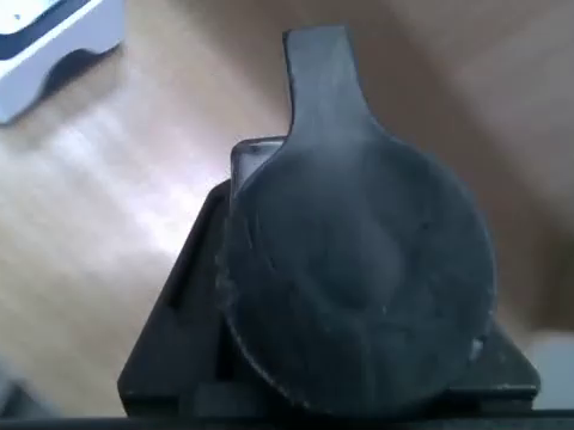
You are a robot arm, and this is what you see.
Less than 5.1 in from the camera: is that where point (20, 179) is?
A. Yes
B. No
B.

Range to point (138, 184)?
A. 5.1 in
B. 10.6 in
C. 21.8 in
B.

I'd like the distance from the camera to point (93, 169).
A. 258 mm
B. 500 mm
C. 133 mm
A.

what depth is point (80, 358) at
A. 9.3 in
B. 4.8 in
A.

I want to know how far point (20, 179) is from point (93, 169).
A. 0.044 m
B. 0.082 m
A.

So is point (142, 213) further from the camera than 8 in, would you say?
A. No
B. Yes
B.

